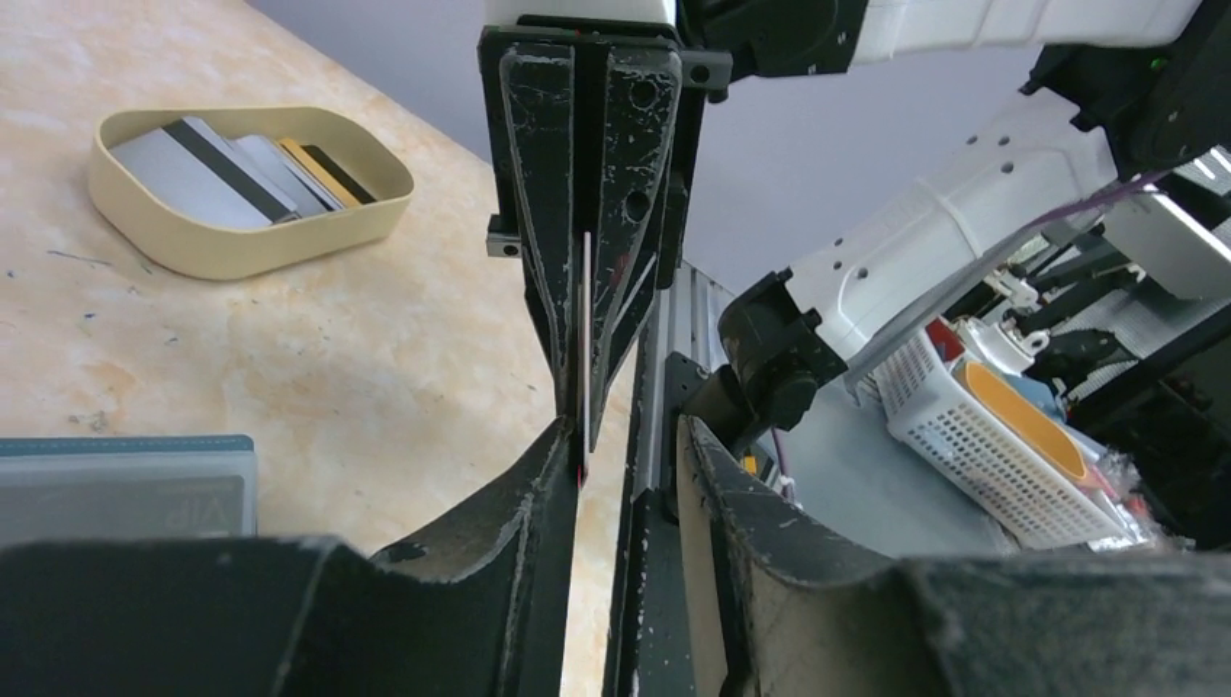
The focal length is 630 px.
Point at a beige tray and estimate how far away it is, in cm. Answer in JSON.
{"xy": [211, 253], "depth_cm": 33.1}
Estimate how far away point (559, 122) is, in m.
0.18
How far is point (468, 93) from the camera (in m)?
0.69
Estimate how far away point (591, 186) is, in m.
0.20
